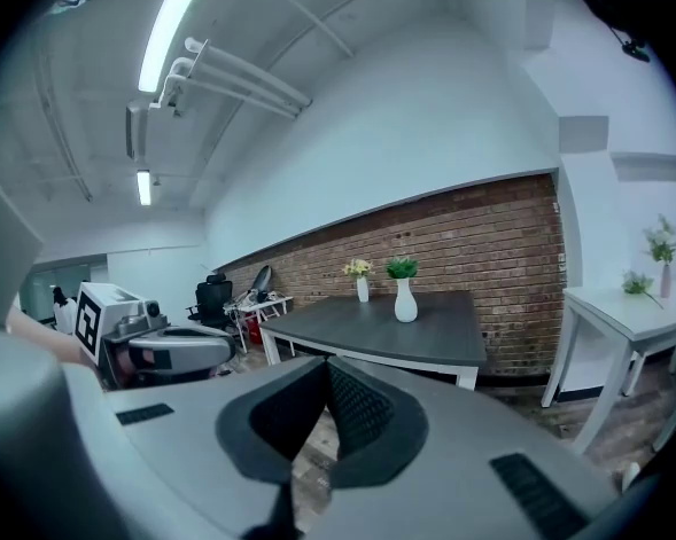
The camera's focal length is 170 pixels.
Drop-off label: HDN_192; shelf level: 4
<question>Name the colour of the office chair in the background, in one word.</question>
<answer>Black</answer>
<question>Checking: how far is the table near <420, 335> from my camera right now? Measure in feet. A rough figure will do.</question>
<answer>2 ft.</answer>
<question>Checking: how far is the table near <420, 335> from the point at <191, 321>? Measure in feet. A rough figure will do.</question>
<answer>14 ft.</answer>
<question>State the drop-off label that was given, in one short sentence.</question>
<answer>The drop-off label is HDN_192.</answer>
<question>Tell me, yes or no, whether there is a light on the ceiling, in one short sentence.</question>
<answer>Yes, there is a light on the ceiling.</answer>
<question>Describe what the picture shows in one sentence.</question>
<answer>A wide-angle view past a gripper's jaws shows a room with a dark-topped table holding two white vases of flowers and greenery, in front of a brick wall.</answer>
